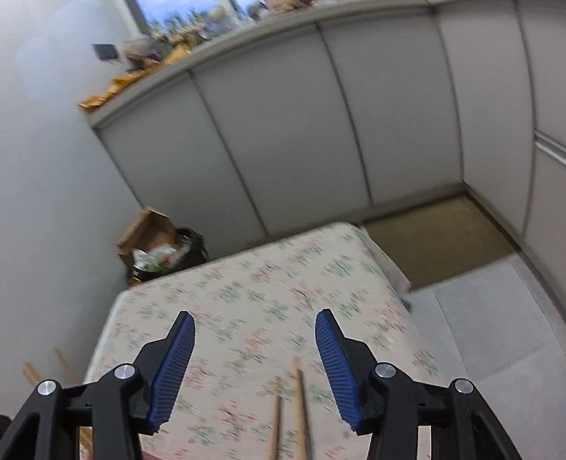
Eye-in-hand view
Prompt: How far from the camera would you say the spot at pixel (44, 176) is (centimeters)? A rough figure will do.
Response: Approximately 54 cm.

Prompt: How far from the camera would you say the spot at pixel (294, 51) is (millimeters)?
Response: Maybe 695 mm.

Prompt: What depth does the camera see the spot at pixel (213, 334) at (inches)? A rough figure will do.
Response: Somewhere near 17 in.

